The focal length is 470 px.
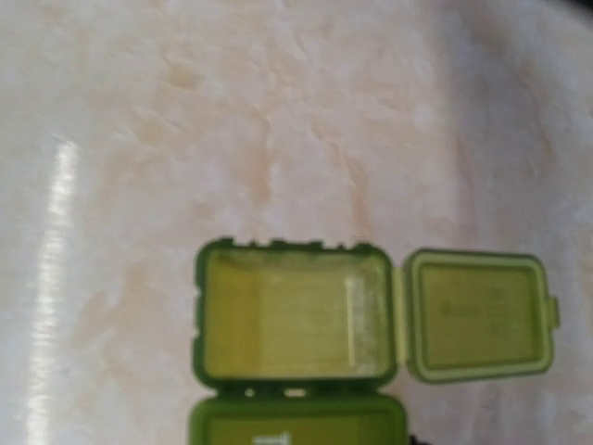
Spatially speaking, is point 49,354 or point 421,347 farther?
point 49,354

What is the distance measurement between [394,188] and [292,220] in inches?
2.25

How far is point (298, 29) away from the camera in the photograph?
265 mm

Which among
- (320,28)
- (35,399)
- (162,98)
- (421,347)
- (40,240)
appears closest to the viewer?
(421,347)

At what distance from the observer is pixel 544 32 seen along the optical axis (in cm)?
29.9

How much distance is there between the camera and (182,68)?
0.809 feet

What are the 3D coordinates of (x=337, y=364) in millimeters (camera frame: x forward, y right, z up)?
(88, 9, -27)

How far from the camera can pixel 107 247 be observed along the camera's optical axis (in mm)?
212

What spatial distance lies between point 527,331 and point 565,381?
163 mm

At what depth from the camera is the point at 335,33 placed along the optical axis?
26.8 cm

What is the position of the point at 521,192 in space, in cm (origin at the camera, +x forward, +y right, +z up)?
(25.5, 13.1, 1.7)

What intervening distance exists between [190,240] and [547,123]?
22.7 centimetres

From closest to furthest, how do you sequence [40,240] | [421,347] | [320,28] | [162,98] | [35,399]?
1. [421,347]
2. [35,399]
3. [40,240]
4. [162,98]
5. [320,28]

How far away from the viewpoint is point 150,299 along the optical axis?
208 mm

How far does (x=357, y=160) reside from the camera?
0.802 ft

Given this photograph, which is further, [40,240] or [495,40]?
[495,40]

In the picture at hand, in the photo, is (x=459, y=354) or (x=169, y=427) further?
(x=169, y=427)

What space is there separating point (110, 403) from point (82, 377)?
0.017 meters

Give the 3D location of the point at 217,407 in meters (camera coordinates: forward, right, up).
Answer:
(0.079, -0.013, -0.032)

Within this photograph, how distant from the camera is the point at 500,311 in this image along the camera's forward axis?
0.335ft

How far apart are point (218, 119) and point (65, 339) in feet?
0.430

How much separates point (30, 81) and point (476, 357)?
9.86 inches

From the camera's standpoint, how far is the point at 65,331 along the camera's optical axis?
0.198 metres
